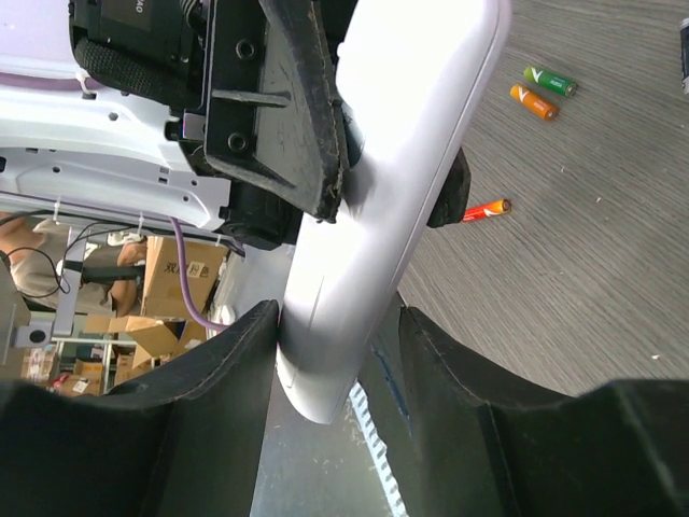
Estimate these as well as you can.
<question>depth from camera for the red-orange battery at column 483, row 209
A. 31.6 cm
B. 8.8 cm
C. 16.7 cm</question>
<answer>A. 31.6 cm</answer>
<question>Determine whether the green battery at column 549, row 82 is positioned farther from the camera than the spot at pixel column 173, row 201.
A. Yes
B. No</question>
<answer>B. No</answer>
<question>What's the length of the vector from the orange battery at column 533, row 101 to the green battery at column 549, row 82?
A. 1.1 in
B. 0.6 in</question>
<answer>B. 0.6 in</answer>
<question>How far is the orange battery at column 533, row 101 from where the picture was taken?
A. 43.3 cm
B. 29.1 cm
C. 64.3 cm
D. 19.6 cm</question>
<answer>B. 29.1 cm</answer>
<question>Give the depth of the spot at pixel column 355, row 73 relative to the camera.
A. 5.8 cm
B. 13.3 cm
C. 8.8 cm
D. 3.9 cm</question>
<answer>C. 8.8 cm</answer>
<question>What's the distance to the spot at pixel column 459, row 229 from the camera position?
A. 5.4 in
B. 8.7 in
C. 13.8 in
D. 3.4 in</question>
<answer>C. 13.8 in</answer>
